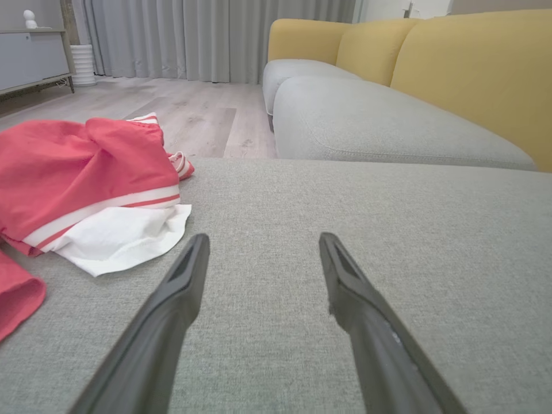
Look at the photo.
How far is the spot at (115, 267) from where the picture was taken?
0.191 m
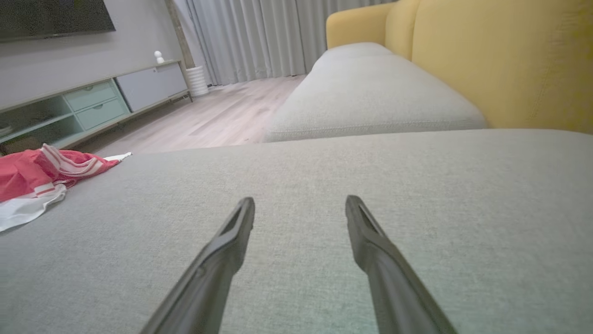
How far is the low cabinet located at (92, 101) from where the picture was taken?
1.784 m
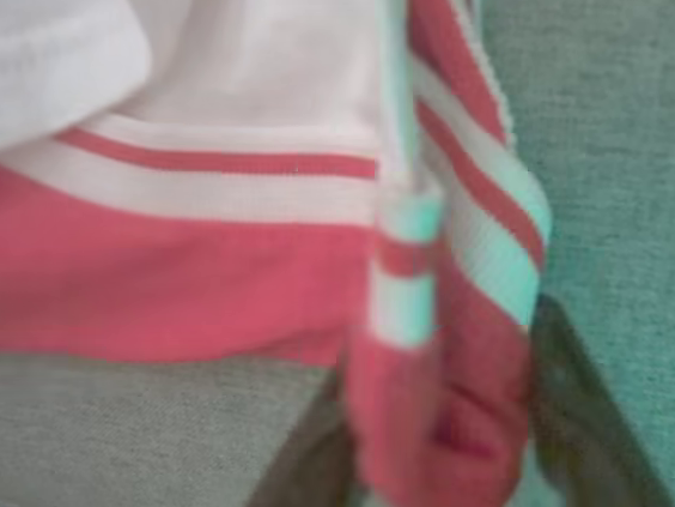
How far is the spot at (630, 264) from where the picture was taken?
0.098 m
